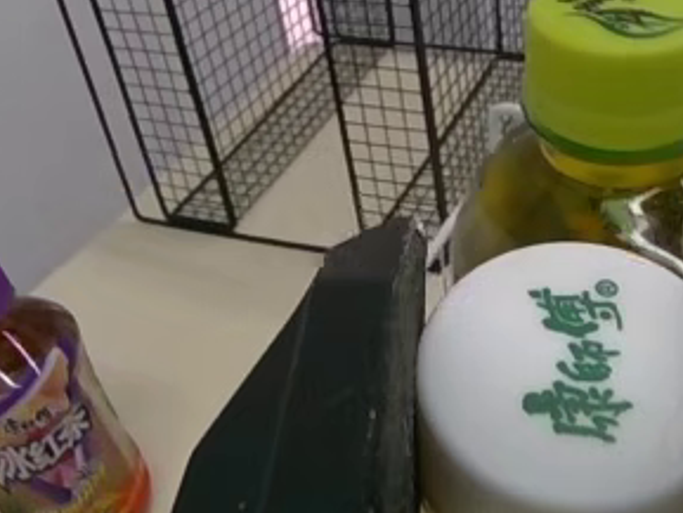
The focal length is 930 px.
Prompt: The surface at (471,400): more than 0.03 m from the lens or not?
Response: yes

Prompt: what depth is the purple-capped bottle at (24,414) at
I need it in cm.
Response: 39.0 cm

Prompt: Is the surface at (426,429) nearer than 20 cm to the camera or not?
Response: yes

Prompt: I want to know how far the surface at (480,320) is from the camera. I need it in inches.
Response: 3.3 in

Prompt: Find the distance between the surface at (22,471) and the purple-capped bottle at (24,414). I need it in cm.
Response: 2.7 cm

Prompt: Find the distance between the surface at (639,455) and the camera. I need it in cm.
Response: 7.4 cm

